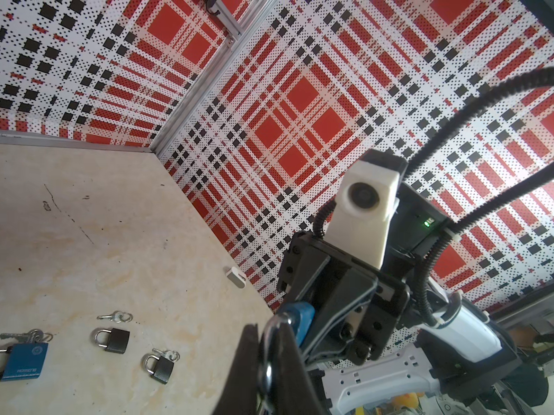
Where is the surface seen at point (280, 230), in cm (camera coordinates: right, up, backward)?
(1.2, -7.0, -76.8)

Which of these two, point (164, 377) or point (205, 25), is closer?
point (164, 377)

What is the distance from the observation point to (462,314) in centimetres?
33.4

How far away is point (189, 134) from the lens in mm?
801

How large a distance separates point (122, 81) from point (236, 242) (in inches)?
21.30

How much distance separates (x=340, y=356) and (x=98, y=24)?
2.127ft

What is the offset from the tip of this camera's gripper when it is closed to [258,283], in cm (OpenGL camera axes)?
(-6.1, -19.8, -72.7)

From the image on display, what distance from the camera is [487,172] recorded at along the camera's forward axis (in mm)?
603

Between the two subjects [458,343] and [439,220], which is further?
[458,343]

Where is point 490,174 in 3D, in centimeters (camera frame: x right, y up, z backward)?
(52.4, 7.7, -60.1)

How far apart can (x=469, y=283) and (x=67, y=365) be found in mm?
874

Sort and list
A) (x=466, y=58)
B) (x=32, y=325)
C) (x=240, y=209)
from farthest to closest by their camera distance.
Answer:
1. (x=240, y=209)
2. (x=466, y=58)
3. (x=32, y=325)

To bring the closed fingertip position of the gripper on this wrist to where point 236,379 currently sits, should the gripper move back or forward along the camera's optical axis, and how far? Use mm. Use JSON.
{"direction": "back", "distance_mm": 29}

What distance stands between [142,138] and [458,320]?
0.879 meters

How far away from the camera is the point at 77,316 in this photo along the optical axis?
35.4 cm

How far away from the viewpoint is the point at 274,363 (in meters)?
0.075

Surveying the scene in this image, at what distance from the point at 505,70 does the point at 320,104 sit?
41.9 centimetres

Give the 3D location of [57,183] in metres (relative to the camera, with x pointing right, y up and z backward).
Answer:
(-0.447, 0.046, -0.455)

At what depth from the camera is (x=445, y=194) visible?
63.3cm

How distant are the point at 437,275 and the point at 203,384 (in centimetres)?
64.0

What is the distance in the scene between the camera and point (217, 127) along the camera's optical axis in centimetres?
76.9

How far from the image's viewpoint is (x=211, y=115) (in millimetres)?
768

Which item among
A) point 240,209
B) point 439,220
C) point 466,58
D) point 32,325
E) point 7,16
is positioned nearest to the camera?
point 439,220

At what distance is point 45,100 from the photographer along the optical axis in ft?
1.580

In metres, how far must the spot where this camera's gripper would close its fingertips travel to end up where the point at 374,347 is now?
0.136

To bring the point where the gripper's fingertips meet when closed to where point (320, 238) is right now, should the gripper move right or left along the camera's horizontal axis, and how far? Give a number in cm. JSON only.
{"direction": "right", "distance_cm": 4.6}
